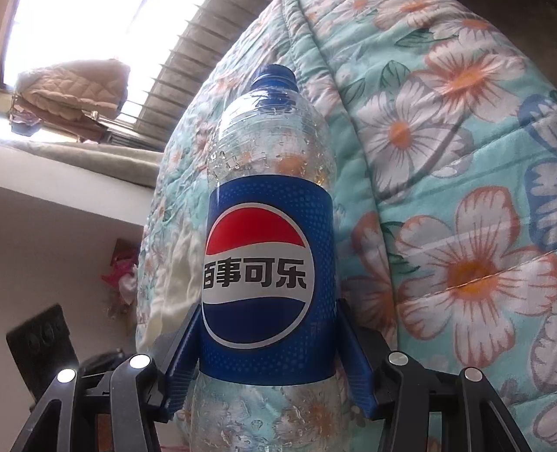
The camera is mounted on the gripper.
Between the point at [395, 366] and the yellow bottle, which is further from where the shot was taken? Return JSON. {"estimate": null}
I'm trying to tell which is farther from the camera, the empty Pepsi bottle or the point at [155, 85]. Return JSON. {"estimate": "point at [155, 85]"}
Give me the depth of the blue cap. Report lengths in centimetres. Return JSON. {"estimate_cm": 14.5}
